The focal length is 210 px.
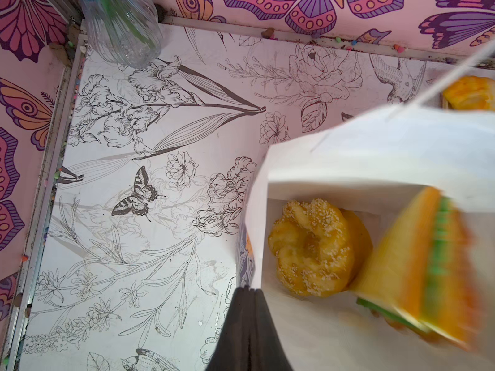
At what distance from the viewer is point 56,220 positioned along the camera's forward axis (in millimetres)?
353

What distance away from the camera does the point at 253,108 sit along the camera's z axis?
0.376 m

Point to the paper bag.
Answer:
(380, 154)

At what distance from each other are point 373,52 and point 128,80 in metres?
0.461

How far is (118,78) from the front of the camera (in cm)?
37.8

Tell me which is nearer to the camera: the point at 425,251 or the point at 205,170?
the point at 425,251

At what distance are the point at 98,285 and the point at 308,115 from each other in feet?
1.456

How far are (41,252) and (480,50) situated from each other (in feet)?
2.728

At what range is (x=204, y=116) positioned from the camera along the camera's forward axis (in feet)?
1.224

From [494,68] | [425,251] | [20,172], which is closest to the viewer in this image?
[425,251]

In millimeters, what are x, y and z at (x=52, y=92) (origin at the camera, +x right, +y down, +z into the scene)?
(-376, -169, 409)

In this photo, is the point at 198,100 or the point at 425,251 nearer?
the point at 425,251

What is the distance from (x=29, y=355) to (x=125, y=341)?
146 mm

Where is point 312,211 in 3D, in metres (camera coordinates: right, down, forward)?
(0.071, 0.025, 0.224)

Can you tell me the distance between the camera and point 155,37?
1.171 ft

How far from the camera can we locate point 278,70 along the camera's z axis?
383 millimetres

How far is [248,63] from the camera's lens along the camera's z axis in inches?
15.13

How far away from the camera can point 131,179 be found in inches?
14.21
